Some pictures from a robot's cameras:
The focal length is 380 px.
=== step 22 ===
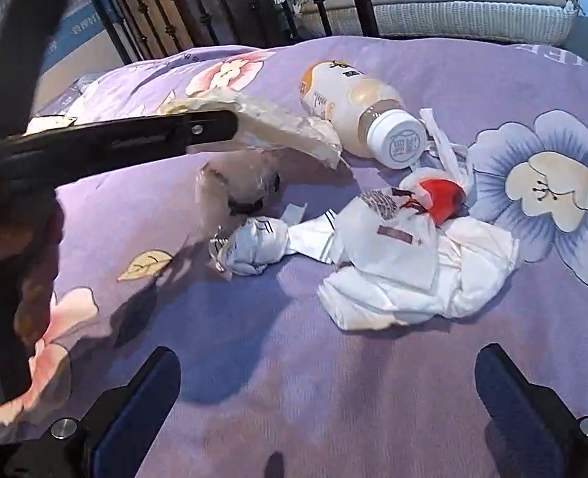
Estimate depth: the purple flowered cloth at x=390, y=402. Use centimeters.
15.7
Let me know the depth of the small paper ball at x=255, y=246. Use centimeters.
22.7
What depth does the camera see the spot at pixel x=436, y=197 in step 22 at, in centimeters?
20.2
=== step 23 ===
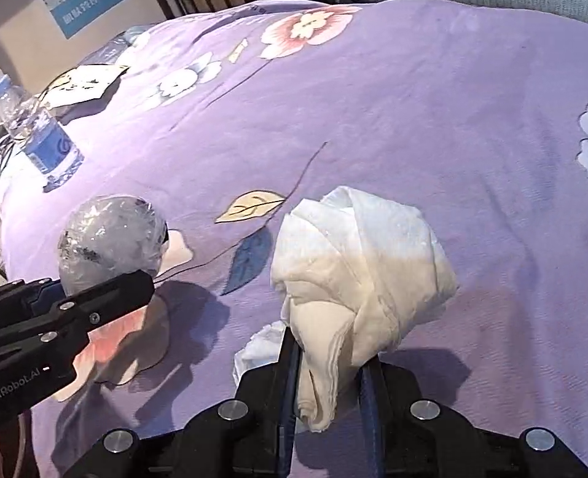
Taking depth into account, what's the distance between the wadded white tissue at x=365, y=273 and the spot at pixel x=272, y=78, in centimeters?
36.2
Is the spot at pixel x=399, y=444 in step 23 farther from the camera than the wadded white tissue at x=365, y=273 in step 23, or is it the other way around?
wadded white tissue at x=365, y=273 in step 23
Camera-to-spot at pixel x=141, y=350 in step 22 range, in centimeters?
22.6
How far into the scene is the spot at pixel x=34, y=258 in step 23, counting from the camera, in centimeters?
34.1
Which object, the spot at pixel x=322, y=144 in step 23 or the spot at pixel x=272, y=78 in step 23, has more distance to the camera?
spot at pixel x=272, y=78 in step 23
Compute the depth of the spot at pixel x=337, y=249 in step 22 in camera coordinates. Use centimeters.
21.1
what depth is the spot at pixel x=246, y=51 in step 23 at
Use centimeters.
49.4
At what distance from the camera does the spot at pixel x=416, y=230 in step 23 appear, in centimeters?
11.1
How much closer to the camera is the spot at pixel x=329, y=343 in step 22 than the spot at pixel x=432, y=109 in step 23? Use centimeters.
8.6
